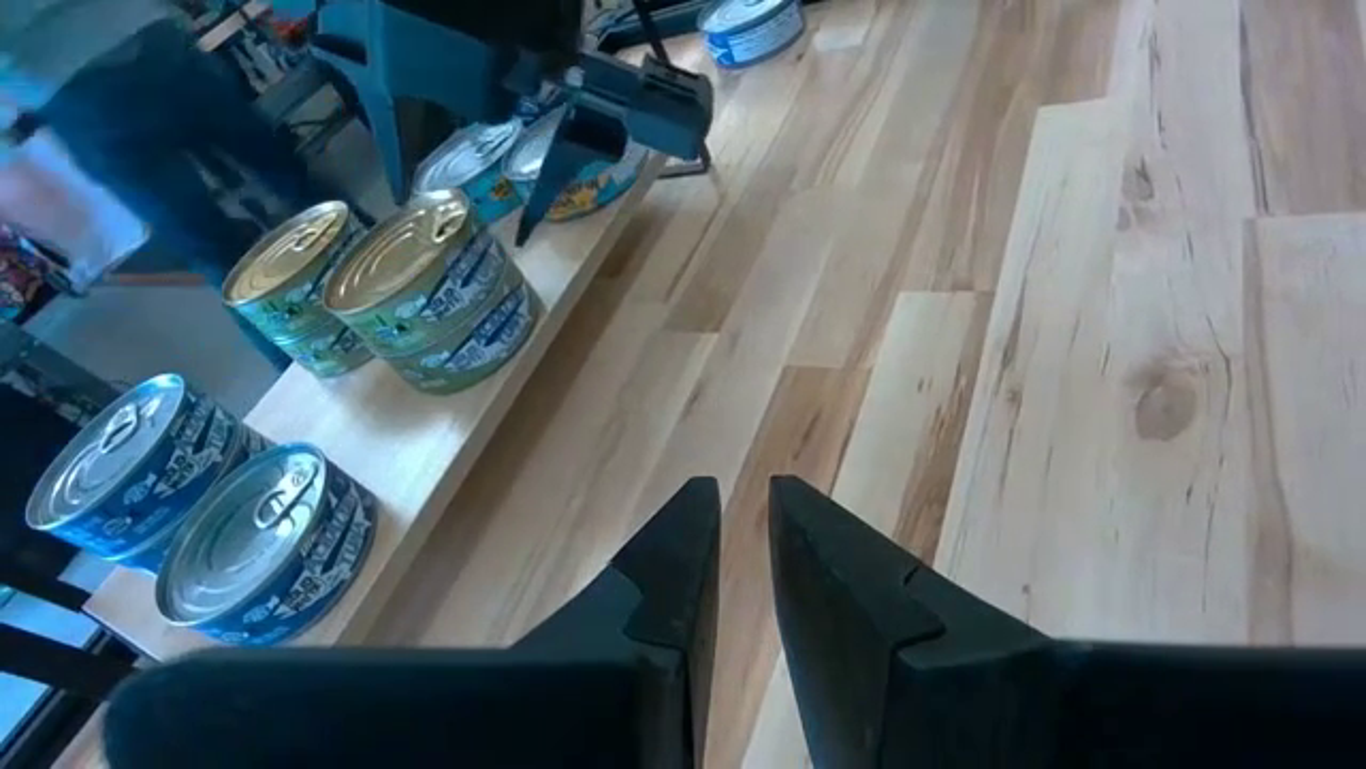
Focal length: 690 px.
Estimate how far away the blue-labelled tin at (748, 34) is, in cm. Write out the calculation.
Real span ≈ 7.7 cm
Endpoints: (703, 34), (799, 34)
Span in the image = 799 - 703 = 96 px
Distance from the camera = focal length × real span / span in the image = 690 × 7.7 / 96 = 55.3 cm
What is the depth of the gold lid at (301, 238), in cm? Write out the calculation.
Real span ≈ 8.3 cm
Endpoints: (224, 295), (347, 206)
Span in the image = √((347 - 224)² + (295 - 206)²) = 152 px
Distance from the camera = focal length × real span / span in the image = 690 × 8.3 / 152 = 37.7 cm
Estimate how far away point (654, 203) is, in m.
0.481
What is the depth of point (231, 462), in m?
0.331
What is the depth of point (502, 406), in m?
0.341
